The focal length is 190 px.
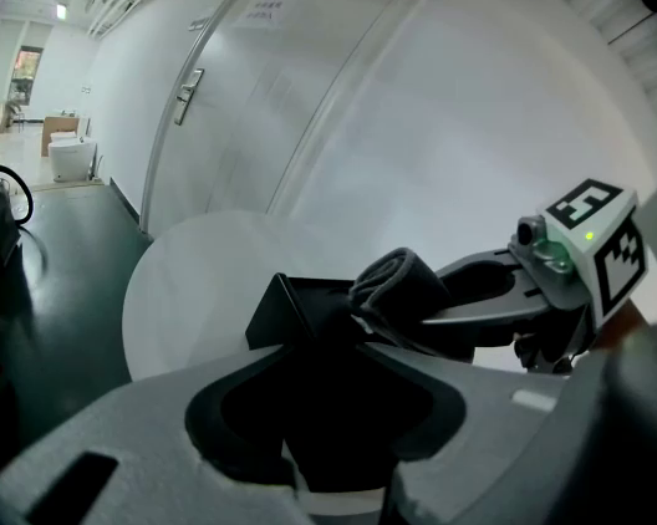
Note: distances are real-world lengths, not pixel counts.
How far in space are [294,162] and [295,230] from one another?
344mm

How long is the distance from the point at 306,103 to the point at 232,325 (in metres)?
0.747

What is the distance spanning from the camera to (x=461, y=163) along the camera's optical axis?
1.573ft

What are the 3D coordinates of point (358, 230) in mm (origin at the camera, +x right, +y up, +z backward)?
(105, 109, -633)

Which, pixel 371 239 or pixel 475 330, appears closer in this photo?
pixel 475 330

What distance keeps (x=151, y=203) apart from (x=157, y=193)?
0.127m

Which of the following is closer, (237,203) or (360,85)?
(360,85)

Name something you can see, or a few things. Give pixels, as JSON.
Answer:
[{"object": "metal lever handle", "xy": [189, 91]}]

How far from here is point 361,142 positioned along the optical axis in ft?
1.798

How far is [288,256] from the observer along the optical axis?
0.336 m

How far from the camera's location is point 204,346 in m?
0.144

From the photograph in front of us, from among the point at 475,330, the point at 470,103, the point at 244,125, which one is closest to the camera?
the point at 475,330

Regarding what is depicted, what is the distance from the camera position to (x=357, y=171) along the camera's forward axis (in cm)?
57.9

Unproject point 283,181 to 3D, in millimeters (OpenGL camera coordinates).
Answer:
(-171, 308, -659)

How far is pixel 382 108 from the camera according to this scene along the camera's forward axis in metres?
0.496

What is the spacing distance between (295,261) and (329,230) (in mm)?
351

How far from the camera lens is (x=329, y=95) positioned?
0.522 metres

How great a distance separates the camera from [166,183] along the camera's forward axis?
0.870 metres
